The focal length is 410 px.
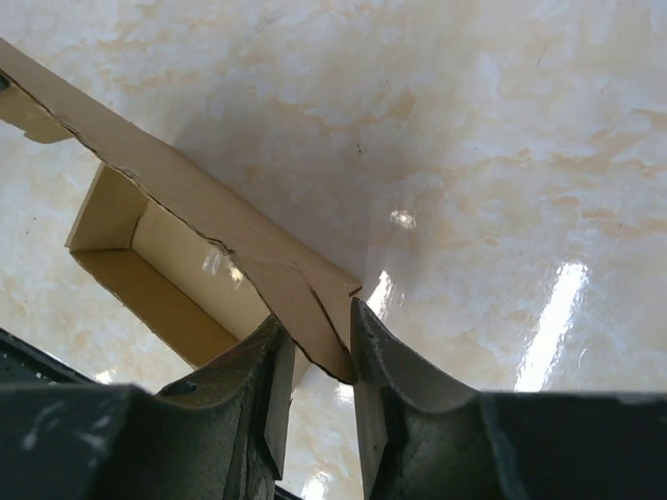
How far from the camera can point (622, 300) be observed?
22.1 centimetres

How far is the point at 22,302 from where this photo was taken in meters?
0.369

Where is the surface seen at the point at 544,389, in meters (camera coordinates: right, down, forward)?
(0.123, 0.079, 0.236)

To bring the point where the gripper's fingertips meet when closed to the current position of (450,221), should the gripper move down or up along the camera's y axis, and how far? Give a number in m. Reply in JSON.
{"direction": "up", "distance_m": 0.040}

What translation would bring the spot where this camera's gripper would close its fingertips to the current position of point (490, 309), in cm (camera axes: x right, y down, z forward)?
(9.7, 1.4, 9.4)

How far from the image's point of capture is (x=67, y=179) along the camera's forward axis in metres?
0.344

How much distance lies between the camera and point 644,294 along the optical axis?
218 millimetres

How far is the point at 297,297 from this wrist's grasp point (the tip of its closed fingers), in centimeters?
1.5

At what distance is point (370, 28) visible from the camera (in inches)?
10.16

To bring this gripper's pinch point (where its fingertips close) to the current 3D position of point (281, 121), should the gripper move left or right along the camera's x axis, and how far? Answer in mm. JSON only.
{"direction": "left", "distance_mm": 32}

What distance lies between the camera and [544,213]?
232 mm

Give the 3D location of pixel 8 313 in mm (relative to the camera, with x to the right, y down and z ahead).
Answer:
(-301, 55, 375)

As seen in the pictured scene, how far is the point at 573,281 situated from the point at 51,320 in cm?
40.9

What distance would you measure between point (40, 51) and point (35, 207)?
13.4cm

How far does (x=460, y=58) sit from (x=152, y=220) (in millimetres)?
241

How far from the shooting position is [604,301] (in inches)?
8.82

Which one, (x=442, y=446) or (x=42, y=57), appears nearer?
(x=442, y=446)

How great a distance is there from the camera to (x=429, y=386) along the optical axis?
7.5cm

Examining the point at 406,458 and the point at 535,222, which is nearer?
the point at 406,458

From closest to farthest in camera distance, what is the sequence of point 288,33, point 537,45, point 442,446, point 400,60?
point 442,446 < point 537,45 < point 400,60 < point 288,33

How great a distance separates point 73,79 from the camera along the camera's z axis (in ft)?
1.112

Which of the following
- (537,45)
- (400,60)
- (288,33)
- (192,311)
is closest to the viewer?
(537,45)

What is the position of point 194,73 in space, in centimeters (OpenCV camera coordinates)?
(-10.3, -13.3, 30.0)

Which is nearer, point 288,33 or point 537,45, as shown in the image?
point 537,45

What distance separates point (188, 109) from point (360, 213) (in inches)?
6.07

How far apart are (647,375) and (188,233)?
30.2cm

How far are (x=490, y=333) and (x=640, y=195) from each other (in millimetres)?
110
